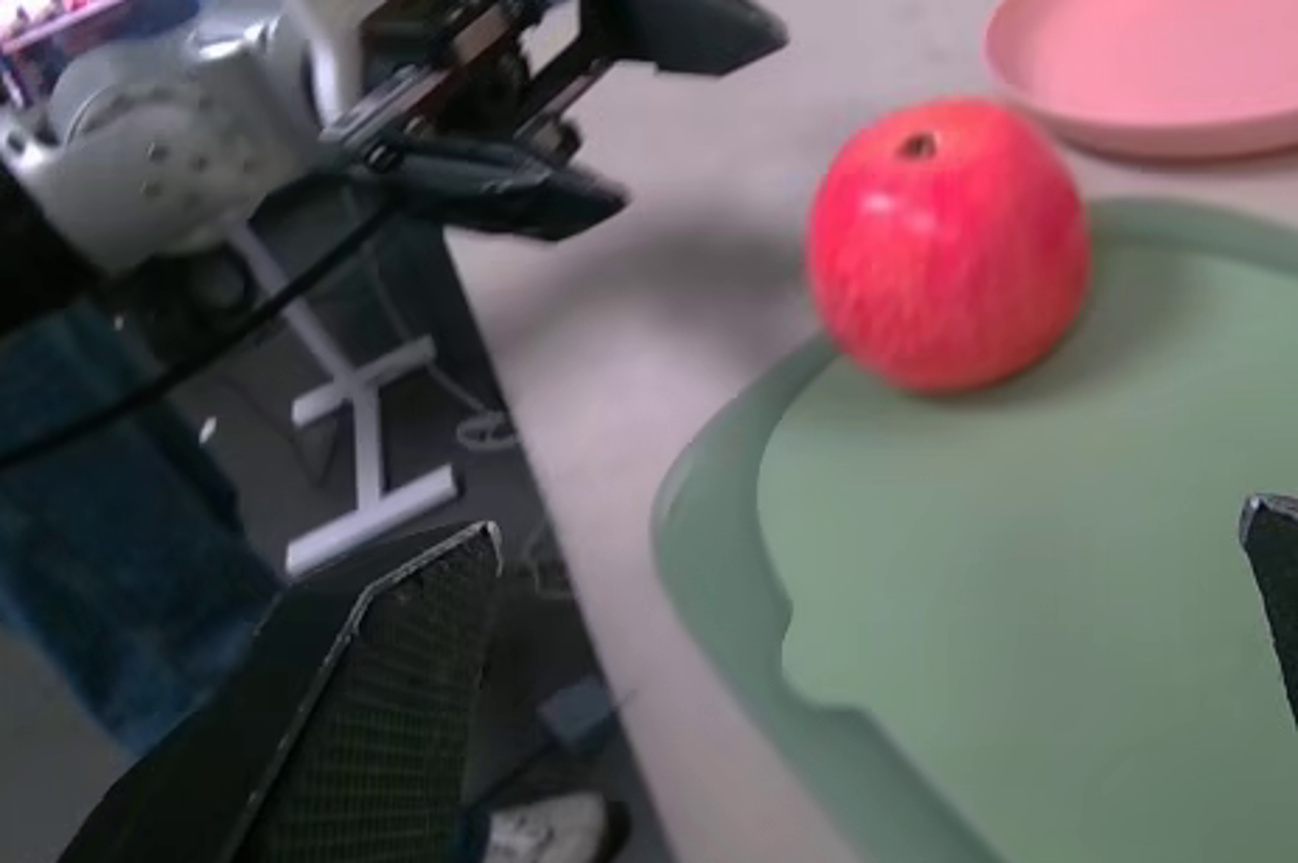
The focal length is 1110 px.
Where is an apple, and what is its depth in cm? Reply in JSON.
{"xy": [946, 228], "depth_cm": 27.3}
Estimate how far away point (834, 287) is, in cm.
28.8
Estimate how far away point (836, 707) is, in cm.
25.8
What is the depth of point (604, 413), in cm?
37.8
